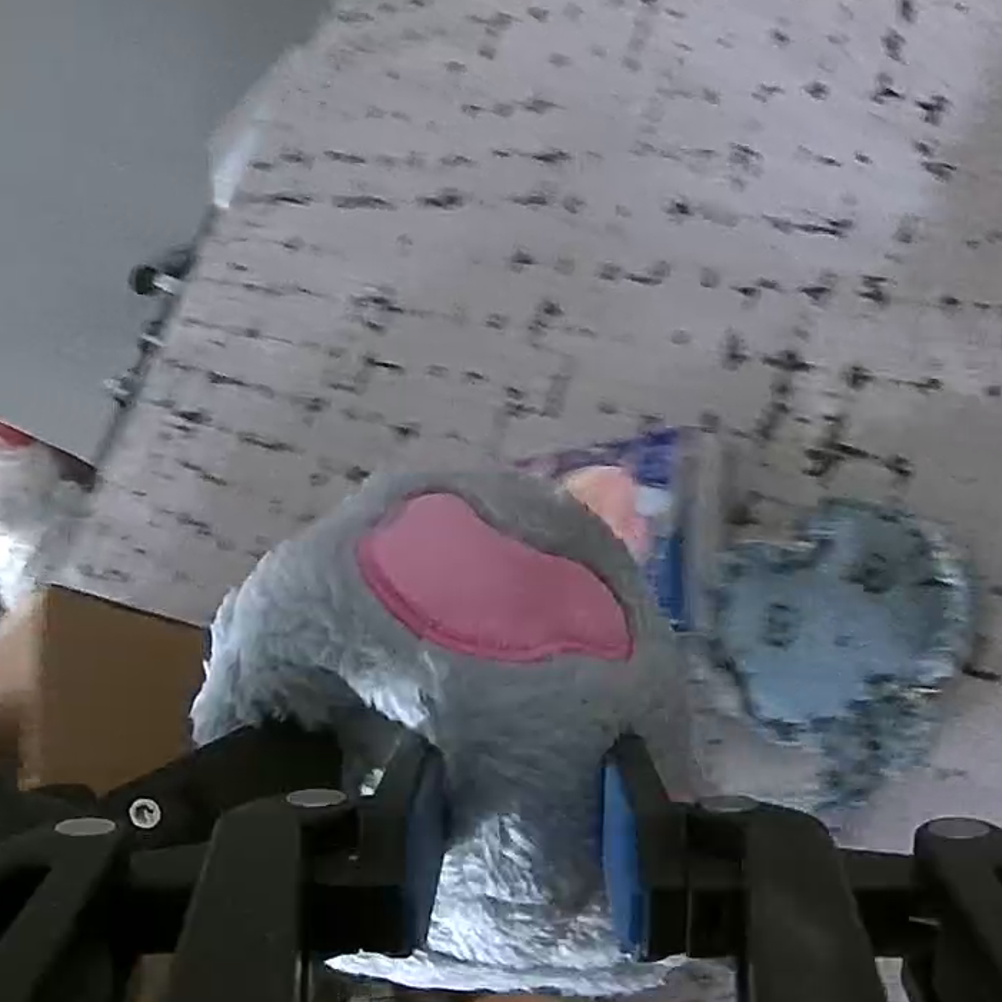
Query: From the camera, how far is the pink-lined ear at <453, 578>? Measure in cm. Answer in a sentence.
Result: The depth of the pink-lined ear at <453, 578> is 14.6 cm.
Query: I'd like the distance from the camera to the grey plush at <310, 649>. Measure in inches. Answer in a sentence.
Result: Looking through the camera, the grey plush at <310, 649> is about 5.9 in away.
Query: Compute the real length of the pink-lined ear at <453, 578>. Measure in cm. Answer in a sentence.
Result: In the real world, the longest dimension of the pink-lined ear at <453, 578> is about 3.9 cm.
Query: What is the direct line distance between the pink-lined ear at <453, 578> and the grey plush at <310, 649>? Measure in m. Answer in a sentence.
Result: The segment joining the pink-lined ear at <453, 578> and the grey plush at <310, 649> has a length of 0.024 m.
